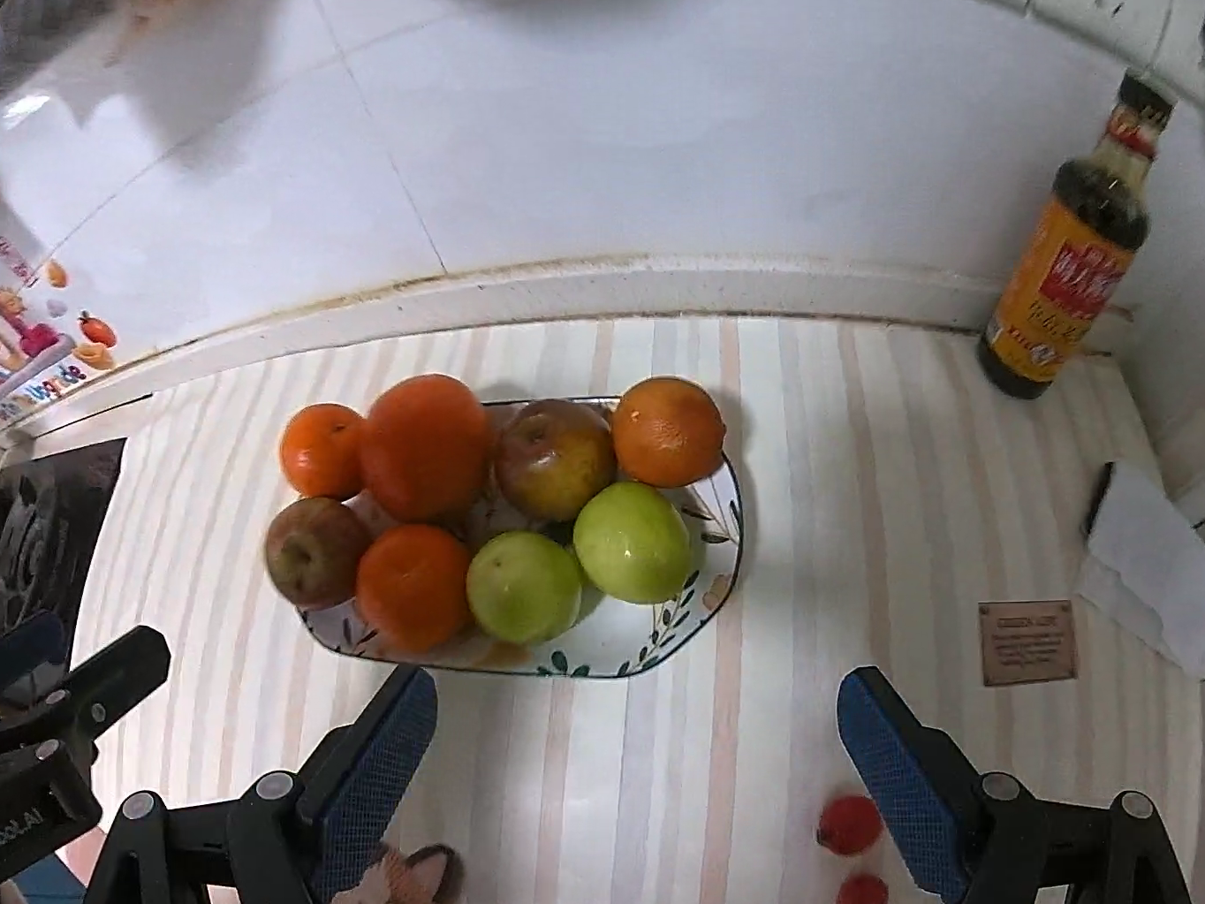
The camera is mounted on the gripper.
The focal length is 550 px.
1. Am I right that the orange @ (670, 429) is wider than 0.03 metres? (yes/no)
yes
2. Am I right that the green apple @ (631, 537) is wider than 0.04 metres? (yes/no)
yes
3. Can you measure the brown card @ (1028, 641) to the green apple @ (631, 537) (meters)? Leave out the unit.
0.238
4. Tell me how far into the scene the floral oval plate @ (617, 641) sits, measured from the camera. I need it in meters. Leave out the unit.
0.269
